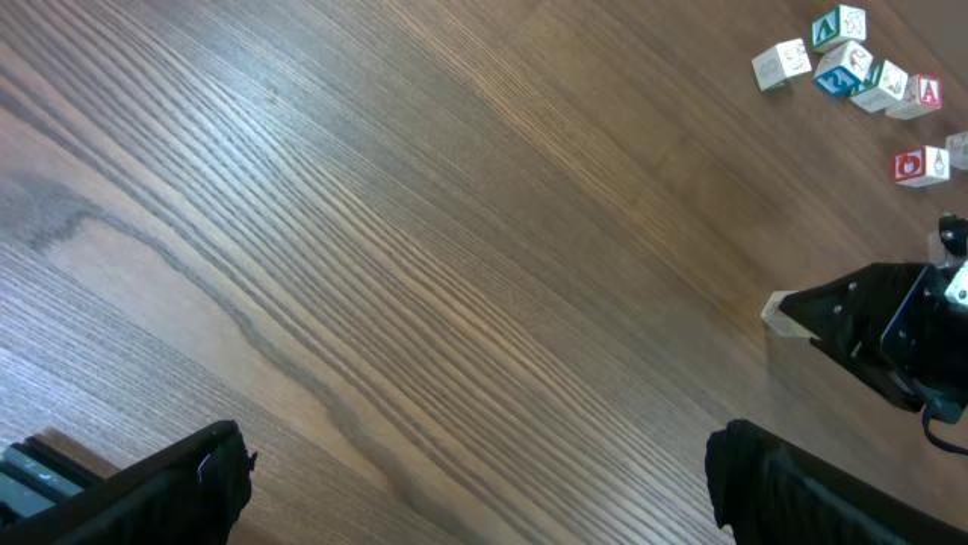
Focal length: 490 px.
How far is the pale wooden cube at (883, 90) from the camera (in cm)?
47.7
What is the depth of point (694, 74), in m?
0.433
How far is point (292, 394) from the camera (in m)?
0.323
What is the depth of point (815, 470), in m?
0.071
